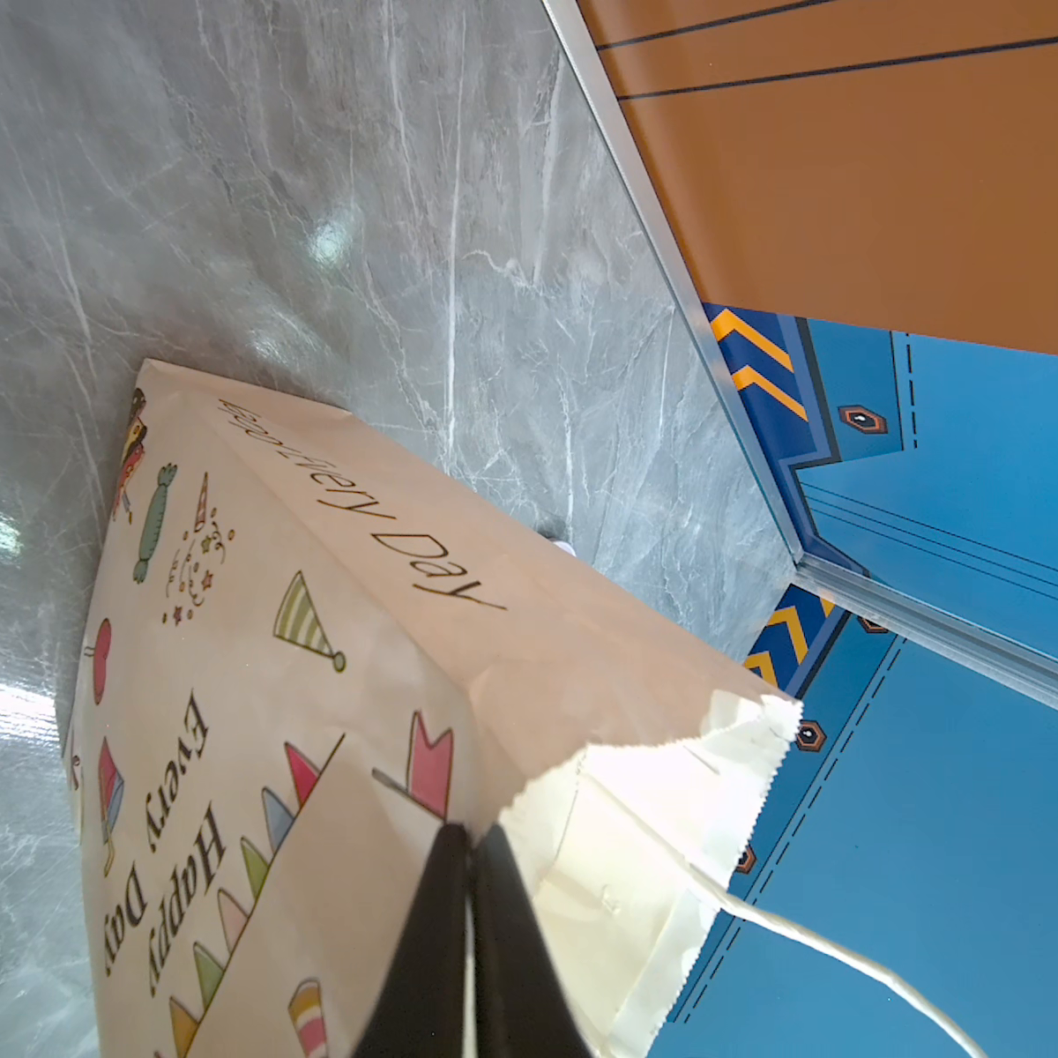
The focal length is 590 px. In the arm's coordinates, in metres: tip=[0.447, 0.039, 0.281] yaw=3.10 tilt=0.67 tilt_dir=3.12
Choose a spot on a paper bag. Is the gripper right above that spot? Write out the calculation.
Paper bag: pixel (361, 666)
Going straight down, the gripper lands at: (150, 453)
Error right in the picture ≈ -0.001 m
Error up in the picture ≈ 0.015 m (measured in the arm's xy plane; from this camera angle, the point appears below the landing spot)
Picture right, in the arm's axes = (cos(yaw), sin(yaw)) = (cos(3.10), sin(3.10)) = (-0.999, 0.042)
Picture up, in the arm's axes = (-sin(yaw), cos(yaw)) = (-0.042, -0.999)
Move = error right * picture right + error up * picture up = -0.001 * (-0.999, 0.042) + 0.015 * (-0.042, -0.999) = (0.000, -0.015) m
New position = tip + move = (0.447, 0.039) + (0.000, -0.015) = (0.447, 0.024) m
Length of the move = sqrt(0.000^2 + (-0.015)^2) = 0.015 m
Lined up (within 0.02 m)? 0.015 < 0.02, so yes
